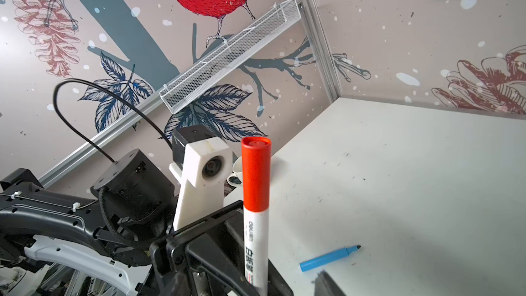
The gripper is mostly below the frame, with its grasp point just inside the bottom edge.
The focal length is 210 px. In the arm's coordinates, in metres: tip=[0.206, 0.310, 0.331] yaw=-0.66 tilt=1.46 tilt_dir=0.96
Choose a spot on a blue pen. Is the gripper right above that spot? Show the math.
Blue pen: pixel (328, 257)
Where the gripper would land: below the image
Error right in the image ≈ 0.008 m
Error up in the image ≈ 0.191 m
Image right, in the arm's axes = (cos(yaw), sin(yaw)) = (cos(-0.66), sin(-0.66)) = (0.790, -0.613)
Image up, in the arm's axes = (-sin(yaw), cos(yaw)) = (0.613, 0.790)
Move = error right × image right + error up × image up = 0.008 × (0.790, -0.613) + 0.191 × (0.613, 0.790) = (0.123, 0.146) m
Goal = tip + move = (0.206, 0.310) + (0.123, 0.146) = (0.329, 0.456) m
Distance to move = √(0.123² + 0.146²) = 0.191 m
Lined up (within 0.02 m)? 0.191 ≥ 0.02, so no
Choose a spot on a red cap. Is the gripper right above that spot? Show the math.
Red cap: pixel (255, 175)
Where the gripper would land: below the image
Error right in the image ≈ 0.014 m
Error up in the image ≈ 0.037 m
Image right, in the arm's axes = (cos(yaw), sin(yaw)) = (cos(-0.66), sin(-0.66)) = (0.790, -0.613)
Image up, in the arm's axes = (-sin(yaw), cos(yaw)) = (0.613, 0.790)
Move = error right × image right + error up × image up = 0.014 × (0.790, -0.613) + 0.037 × (0.613, 0.790) = (0.034, 0.021) m
Goal = tip + move = (0.206, 0.310) + (0.034, 0.021) = (0.240, 0.331) m
Distance to move = √(0.034² + 0.021²) = 0.040 m
Lined up (within 0.02 m)? 0.040 ≥ 0.02, so no
